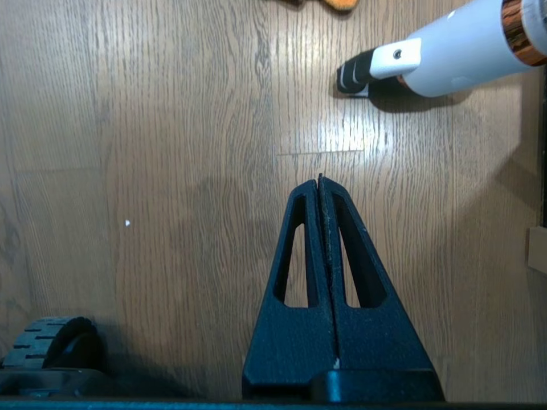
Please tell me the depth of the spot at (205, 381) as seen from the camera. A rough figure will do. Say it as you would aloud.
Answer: five hundred sixty millimetres
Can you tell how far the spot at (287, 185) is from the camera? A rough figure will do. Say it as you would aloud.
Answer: five hundred twenty-six millimetres
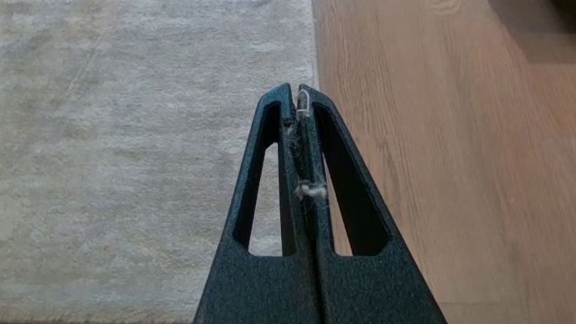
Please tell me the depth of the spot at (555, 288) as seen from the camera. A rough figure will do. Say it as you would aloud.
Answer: seven hundred seventy-six millimetres
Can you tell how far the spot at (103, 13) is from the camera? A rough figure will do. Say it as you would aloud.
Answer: one thousand thirty millimetres
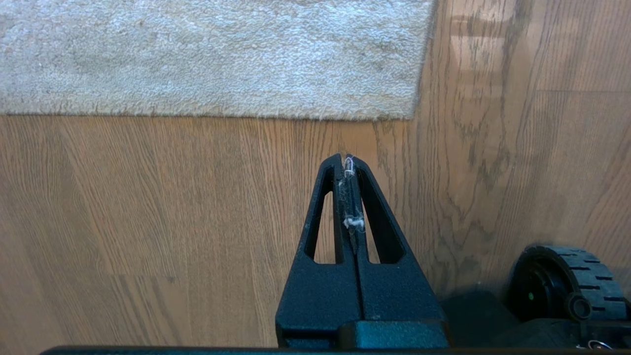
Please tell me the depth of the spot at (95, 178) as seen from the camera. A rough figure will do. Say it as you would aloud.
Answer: four hundred eighty-six millimetres
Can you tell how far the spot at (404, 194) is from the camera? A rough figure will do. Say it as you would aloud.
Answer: four hundred seventy-two millimetres
